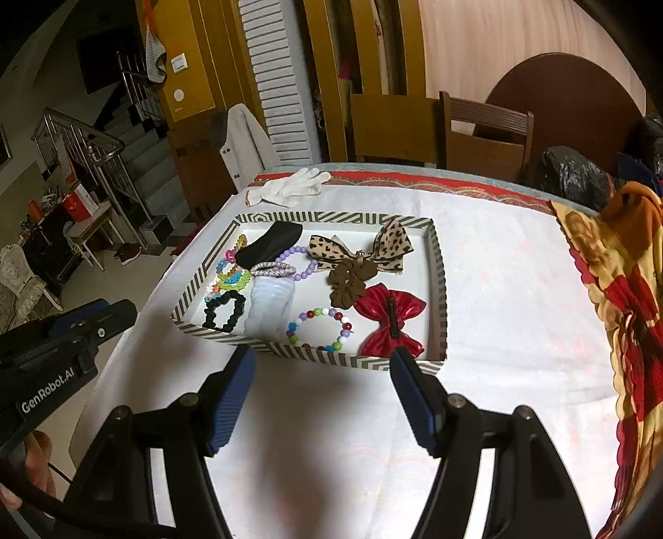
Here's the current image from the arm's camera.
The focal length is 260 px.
Comparing point 456,106 with point 404,341, the object at greater depth is point 456,106.
Behind point 439,409, at a greater camera distance, sits point 216,248, by 12 in.
Point 519,268 appears at a camera distance of 12 in.
The real-world distance between point 216,248 and point 404,341 is approximately 12 in.
Point 361,171 is at a depth of 22 in.
Point 443,114 appears at a camera distance of 26 in.
